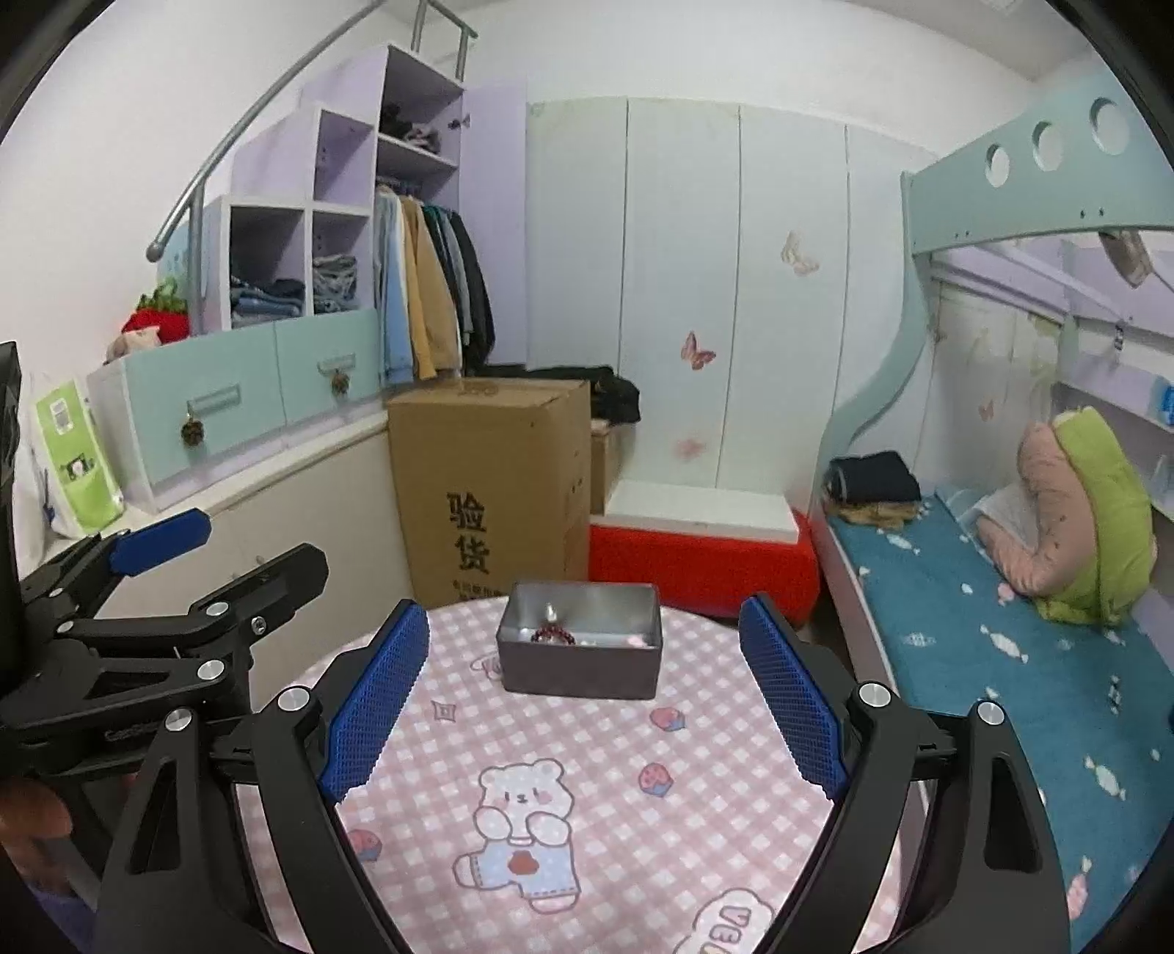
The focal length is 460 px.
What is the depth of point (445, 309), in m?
1.227
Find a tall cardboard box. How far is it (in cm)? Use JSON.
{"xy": [491, 461], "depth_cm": 102.2}
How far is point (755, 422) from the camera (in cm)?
154.7
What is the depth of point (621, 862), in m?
0.235
